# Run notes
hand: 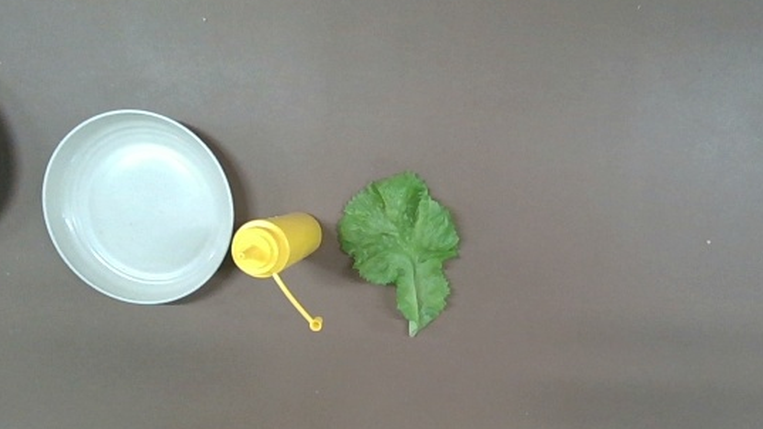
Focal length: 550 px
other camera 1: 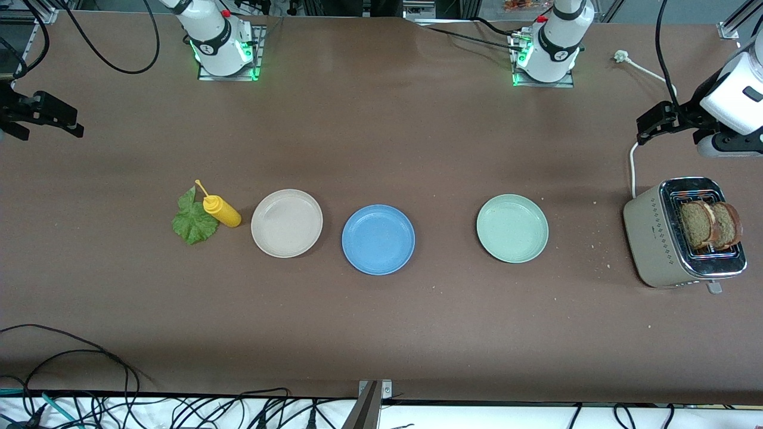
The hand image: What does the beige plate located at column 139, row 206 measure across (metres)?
0.199 m
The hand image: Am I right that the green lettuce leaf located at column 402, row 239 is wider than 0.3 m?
no
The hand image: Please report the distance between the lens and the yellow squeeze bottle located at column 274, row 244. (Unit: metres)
0.436 m
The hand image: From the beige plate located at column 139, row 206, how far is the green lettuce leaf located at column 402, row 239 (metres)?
0.281 m
